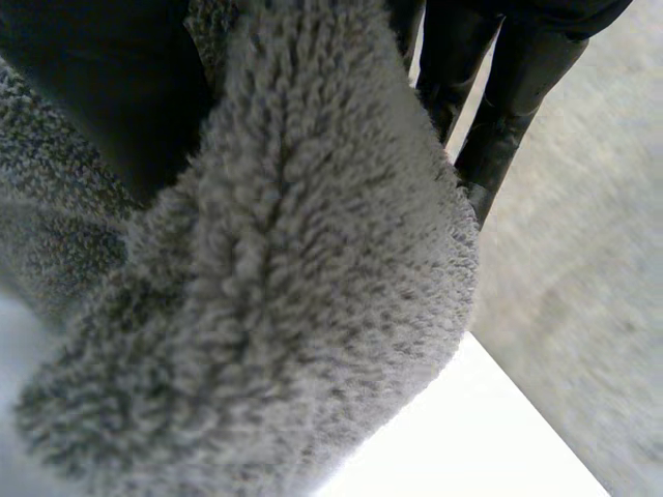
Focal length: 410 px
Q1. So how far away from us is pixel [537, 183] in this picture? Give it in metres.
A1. I'd estimate 0.583 m.

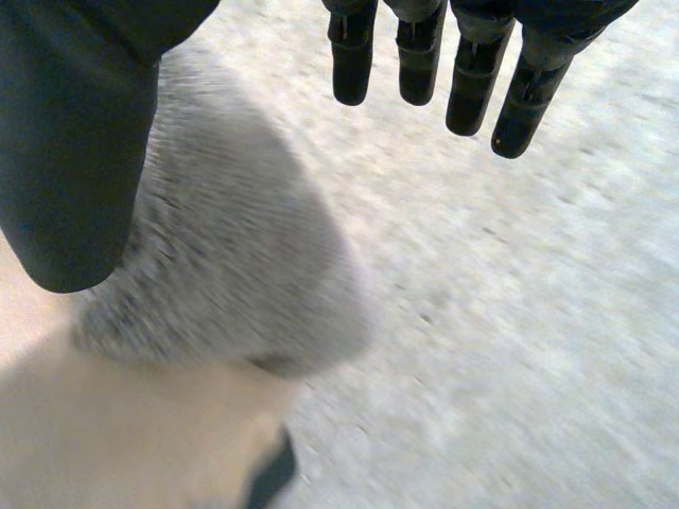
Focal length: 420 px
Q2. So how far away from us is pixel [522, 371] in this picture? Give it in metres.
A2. I'd estimate 0.534 m.

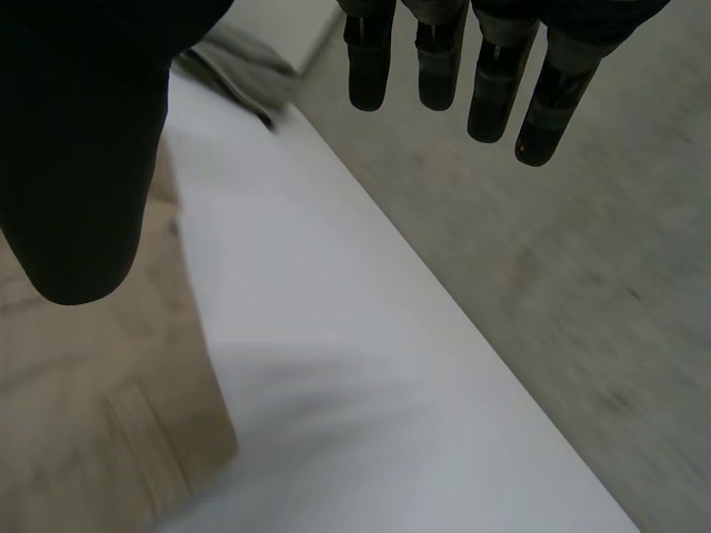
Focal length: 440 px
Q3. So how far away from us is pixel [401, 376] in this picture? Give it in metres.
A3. I'd estimate 0.379 m.

